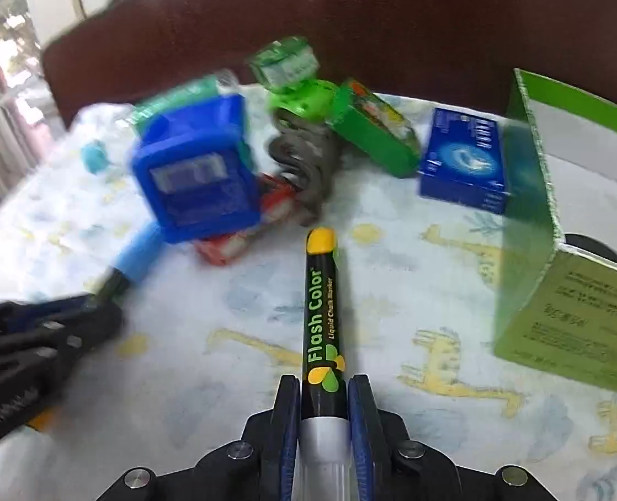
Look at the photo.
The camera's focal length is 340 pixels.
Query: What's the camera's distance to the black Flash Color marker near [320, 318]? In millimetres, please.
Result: ~129 mm.
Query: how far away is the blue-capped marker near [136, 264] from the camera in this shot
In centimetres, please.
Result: ~17.1 cm.
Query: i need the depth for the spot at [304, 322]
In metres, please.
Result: ~0.135 m.
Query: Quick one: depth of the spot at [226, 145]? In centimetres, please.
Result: ~12.9 cm.
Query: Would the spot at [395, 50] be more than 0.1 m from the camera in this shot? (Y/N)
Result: Y.
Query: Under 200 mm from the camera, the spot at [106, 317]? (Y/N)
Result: Y.
